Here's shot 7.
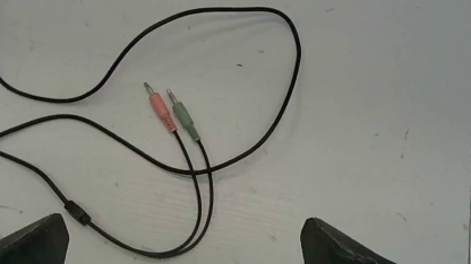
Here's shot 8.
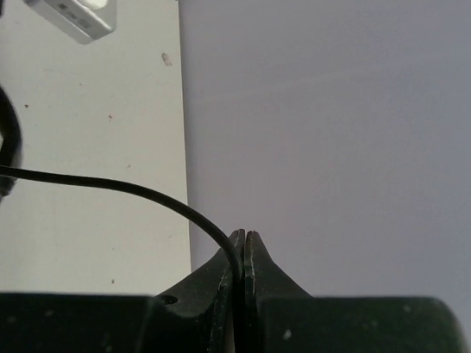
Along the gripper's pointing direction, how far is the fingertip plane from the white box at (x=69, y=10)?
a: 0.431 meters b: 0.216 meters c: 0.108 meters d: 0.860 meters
c: 0.108 meters
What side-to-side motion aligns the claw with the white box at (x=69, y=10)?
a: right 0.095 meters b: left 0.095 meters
b: left 0.095 meters
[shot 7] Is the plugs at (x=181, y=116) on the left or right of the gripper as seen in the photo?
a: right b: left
b: left
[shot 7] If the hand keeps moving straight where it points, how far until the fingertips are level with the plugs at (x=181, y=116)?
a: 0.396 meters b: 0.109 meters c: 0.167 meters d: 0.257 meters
c: 0.167 meters
